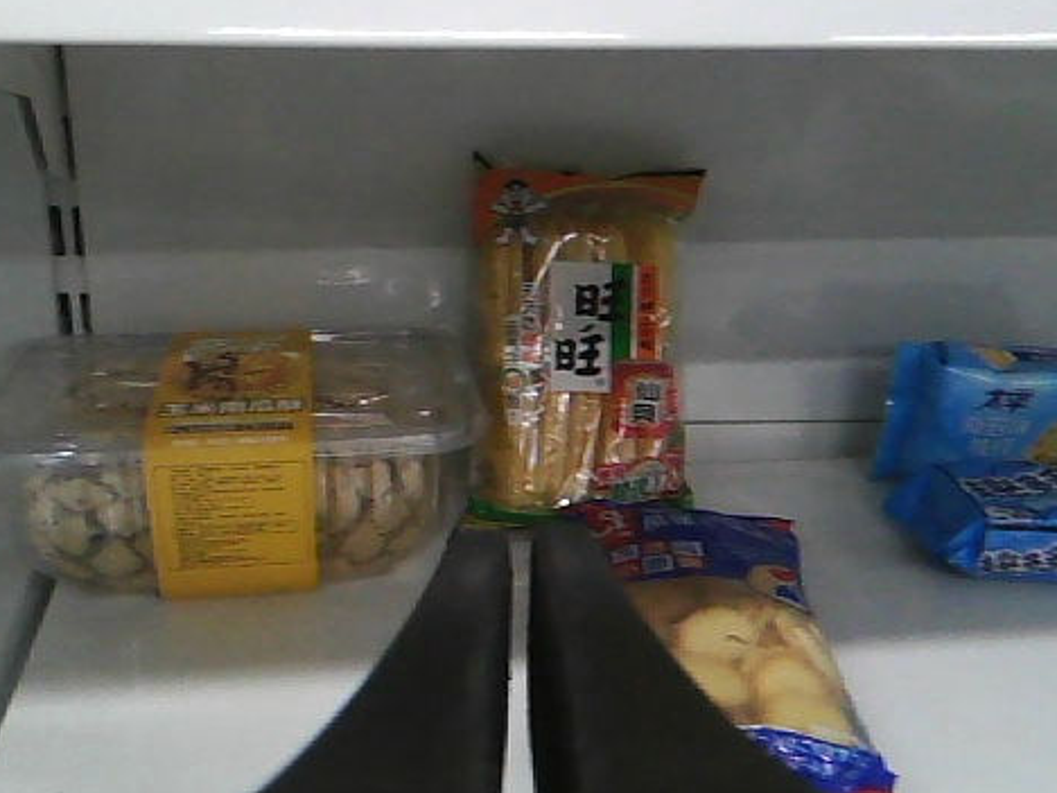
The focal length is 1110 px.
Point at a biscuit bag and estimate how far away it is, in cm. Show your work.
Position in the image: (577, 249)
Edges: (576, 500), (588, 177)
Size in pixels = √((588 − 576)² + (500 − 177)²) = 323 px
Actual size ≈ 17.6 cm
Distance from the camera = focal length × actual size / size in pixels = 1110 × 17.6 / 323 = 60.5 cm
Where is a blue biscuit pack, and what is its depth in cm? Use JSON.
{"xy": [999, 520], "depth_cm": 55.6}
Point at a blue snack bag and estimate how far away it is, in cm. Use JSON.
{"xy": [1044, 403], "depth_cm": 63.6}
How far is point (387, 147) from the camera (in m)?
0.623
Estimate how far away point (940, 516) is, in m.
0.582
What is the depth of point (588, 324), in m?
0.600
